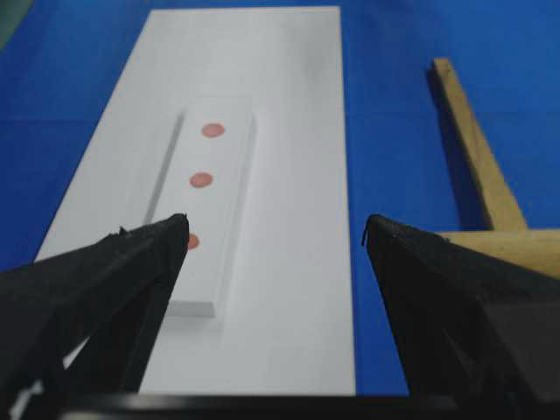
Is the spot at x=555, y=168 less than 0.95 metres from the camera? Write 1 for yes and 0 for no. 1
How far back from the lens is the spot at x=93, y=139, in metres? About 0.503 metres.
